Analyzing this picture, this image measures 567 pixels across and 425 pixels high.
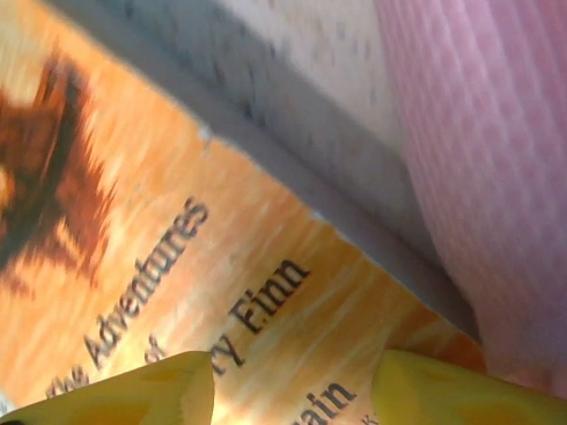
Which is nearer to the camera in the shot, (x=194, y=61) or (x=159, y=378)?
(x=159, y=378)

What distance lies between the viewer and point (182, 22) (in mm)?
113

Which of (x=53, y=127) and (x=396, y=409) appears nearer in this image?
(x=396, y=409)

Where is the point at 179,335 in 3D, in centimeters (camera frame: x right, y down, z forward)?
(-2.4, 2.8, 10.4)

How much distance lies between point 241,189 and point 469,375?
5.4 centimetres

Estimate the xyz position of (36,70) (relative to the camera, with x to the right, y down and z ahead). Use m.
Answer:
(-0.056, -0.032, 0.101)

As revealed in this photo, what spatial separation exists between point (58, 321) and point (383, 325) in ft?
0.267

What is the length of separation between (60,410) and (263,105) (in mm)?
75

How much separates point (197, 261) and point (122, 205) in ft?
0.071

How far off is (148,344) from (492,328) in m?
0.075

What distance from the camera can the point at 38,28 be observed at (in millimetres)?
99

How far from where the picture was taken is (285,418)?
10.0cm

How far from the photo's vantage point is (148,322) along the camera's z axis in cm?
10.6

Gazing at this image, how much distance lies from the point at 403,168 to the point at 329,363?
4.5 centimetres

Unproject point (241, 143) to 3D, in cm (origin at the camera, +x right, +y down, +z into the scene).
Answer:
(-0.9, -1.5, 9.5)

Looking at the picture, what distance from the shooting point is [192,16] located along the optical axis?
0.112m

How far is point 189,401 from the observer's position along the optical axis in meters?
0.077

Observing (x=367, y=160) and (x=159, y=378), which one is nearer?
(x=159, y=378)

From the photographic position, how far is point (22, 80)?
103mm

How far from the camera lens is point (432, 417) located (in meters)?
0.065

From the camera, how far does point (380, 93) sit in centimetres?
10.1
